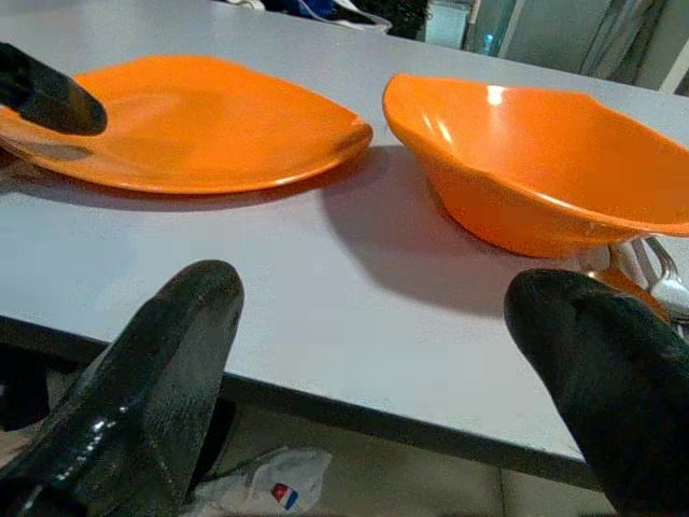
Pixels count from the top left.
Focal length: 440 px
Of pixel (610, 417) and pixel (219, 209), which sits deeper in the scene?
Answer: Of pixel (610, 417) and pixel (219, 209), the more distant from the viewpoint is pixel (219, 209).
If I'm looking through this camera, how far away is pixel (271, 346) in cm? Roughly is fine.
Answer: Pixel (271, 346) is at a depth of 16 cm.
From this vantage point, how far off is pixel (114, 200) in cm? Roughly is fine.
Answer: The z-distance from the camera to pixel (114, 200) is 21 cm.
From where this photo was taken, how far away is pixel (230, 497) in cm? Roughly is fine.
Answer: From where the picture was taken, pixel (230, 497) is about 65 cm away.
Under 3.3 cm from the camera, pixel (582, 285)? (Y/N)
Answer: N
